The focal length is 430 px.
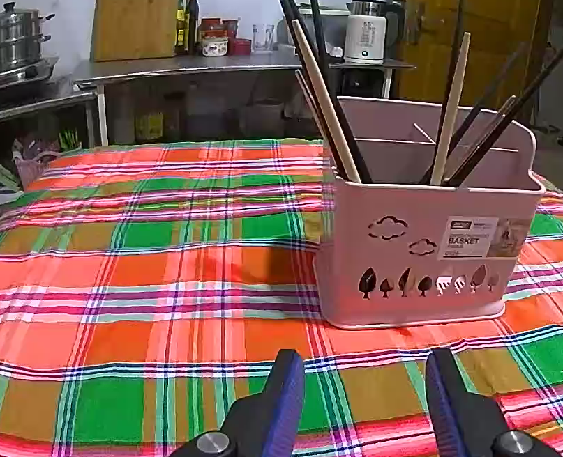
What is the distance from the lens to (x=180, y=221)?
40.4cm

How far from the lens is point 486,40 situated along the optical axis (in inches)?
66.35

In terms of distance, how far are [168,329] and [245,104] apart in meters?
1.52

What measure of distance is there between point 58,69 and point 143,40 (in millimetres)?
359

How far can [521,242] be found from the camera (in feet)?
0.89

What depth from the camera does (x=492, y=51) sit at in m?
1.73

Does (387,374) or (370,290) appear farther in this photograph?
(370,290)

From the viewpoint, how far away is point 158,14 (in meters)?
1.43

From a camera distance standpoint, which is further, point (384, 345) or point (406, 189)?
point (384, 345)

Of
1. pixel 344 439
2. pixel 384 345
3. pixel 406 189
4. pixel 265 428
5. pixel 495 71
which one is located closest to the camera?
pixel 265 428

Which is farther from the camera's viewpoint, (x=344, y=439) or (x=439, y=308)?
(x=439, y=308)

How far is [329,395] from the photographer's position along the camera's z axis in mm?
241

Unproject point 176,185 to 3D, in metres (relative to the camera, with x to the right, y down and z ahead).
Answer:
(-0.120, -0.048, 0.475)

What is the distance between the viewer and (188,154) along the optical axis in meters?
0.61

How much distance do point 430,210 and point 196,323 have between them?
6.83 inches

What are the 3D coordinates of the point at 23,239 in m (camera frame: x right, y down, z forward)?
(-0.261, 0.008, 0.374)

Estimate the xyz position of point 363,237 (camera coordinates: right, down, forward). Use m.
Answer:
(0.051, 0.006, 0.265)

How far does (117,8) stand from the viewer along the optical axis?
1386 millimetres

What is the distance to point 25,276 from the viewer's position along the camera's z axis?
0.33m

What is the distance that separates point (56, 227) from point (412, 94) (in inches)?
62.30

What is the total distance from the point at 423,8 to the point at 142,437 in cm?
174.9

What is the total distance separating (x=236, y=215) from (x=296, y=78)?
1.44m

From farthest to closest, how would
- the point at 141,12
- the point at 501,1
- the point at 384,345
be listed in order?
the point at 501,1 → the point at 141,12 → the point at 384,345
